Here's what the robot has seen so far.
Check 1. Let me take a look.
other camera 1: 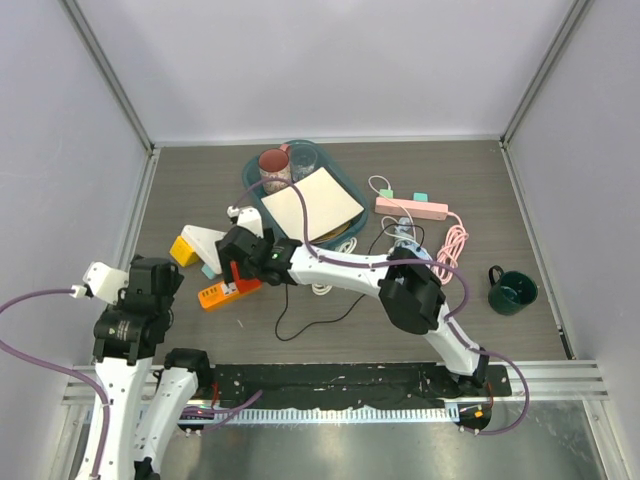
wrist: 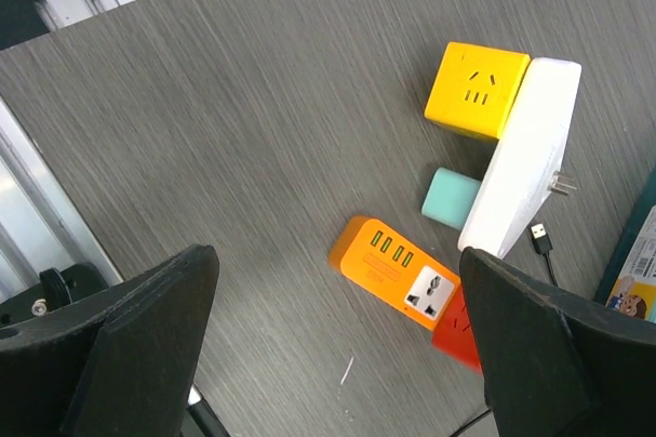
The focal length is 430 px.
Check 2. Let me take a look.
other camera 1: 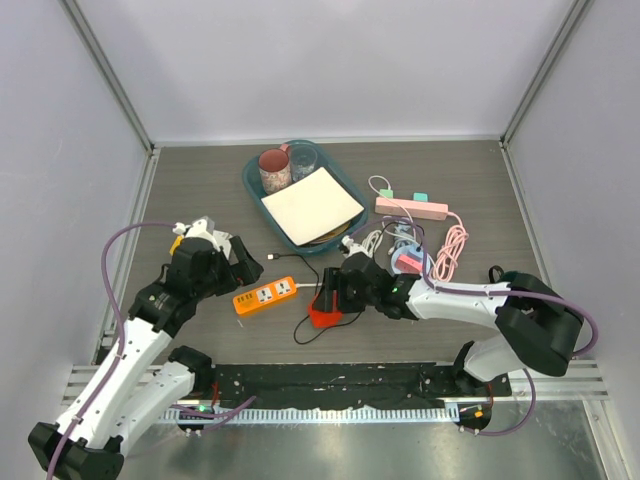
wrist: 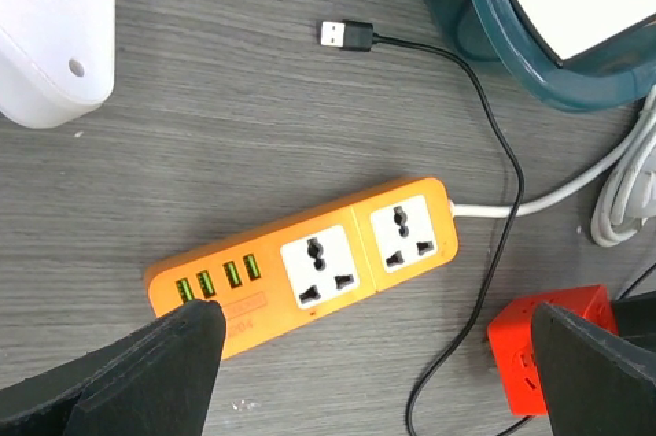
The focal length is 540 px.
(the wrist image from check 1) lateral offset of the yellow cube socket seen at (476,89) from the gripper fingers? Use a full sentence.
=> The sideways correction needed to align the end effector with the yellow cube socket seen at (476,89) is 9.6 cm to the right.
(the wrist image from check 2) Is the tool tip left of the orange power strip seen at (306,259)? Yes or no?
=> no
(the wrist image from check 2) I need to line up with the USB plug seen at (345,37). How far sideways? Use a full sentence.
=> The horizontal offset in the image from the tool tip to the USB plug seen at (345,37) is 1.8 cm to the left.
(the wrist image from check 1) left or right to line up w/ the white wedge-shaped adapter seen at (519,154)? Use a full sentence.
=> Relative to my fingers, the white wedge-shaped adapter seen at (519,154) is on my right.
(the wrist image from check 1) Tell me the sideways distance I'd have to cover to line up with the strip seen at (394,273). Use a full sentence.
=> Relative to the jaws, the side-to-side position of the strip seen at (394,273) is 4.1 cm to the right.
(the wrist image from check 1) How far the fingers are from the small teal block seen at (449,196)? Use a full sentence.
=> The straight-line distance between the gripper tips and the small teal block seen at (449,196) is 20.4 cm.
